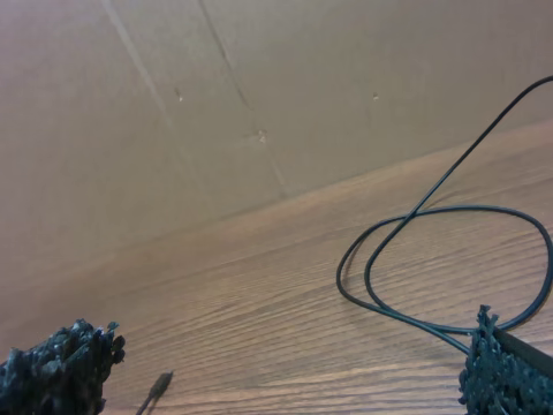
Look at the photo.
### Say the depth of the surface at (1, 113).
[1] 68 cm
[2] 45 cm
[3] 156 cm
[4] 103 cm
[1] 68 cm

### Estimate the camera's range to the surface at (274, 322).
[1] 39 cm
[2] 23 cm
[1] 39 cm

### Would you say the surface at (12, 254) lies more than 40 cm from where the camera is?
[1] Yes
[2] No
[1] Yes

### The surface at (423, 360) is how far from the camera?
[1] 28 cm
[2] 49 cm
[1] 28 cm

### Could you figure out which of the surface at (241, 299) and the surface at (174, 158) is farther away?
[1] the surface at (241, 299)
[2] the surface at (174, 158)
[2] the surface at (174, 158)

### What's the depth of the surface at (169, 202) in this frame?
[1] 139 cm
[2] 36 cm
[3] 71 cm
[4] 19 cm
[3] 71 cm

